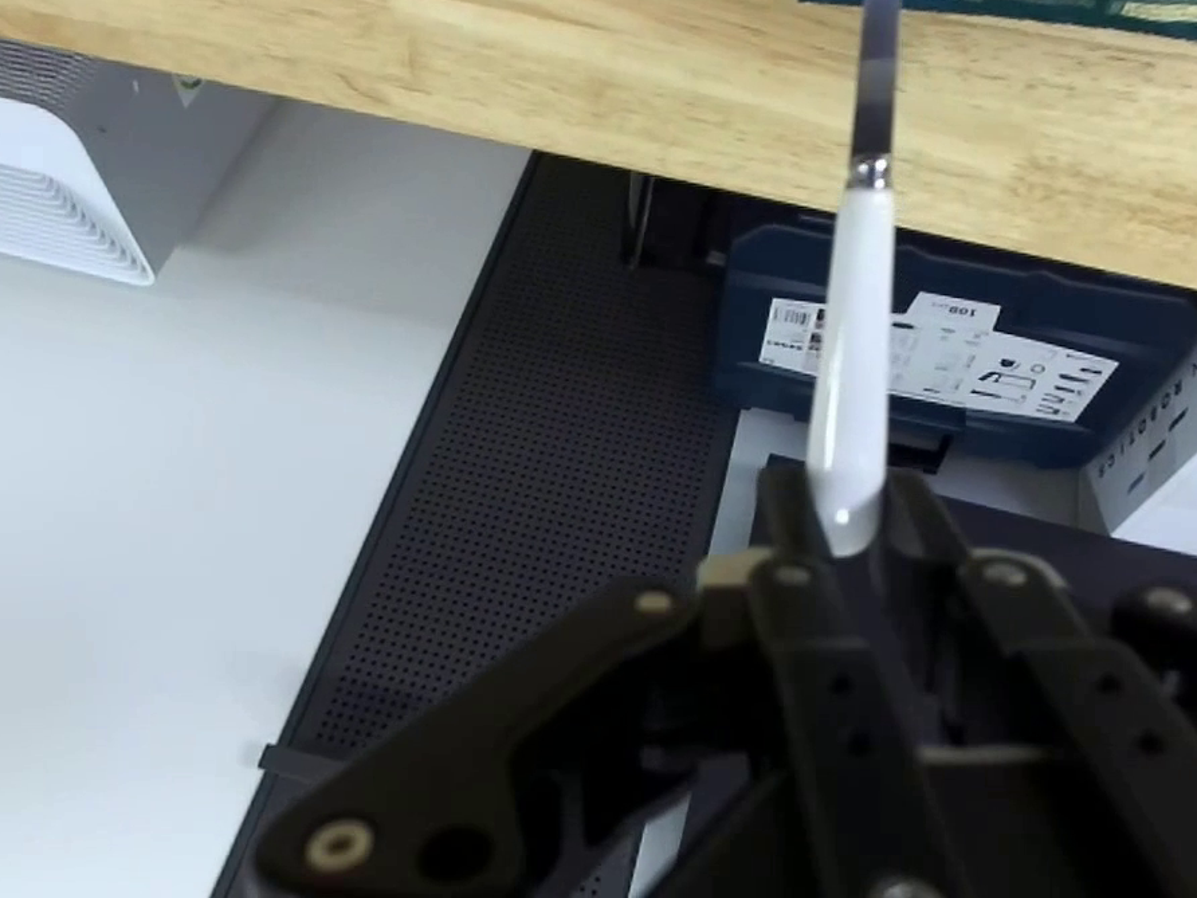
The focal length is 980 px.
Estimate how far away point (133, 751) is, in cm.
82.4
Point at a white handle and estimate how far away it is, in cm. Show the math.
Pixel: (847, 416)
Edges: (819, 370), (888, 373)
Size in pixels = √((888 - 819)² + (373 - 370)²) = 69 px
Actual size ≈ 1.1 cm
Depth = focal length · actual size / size in pixels = 980 · 1.1 / 69 = 15.6 cm
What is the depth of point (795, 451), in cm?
99.2
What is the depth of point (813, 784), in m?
0.08
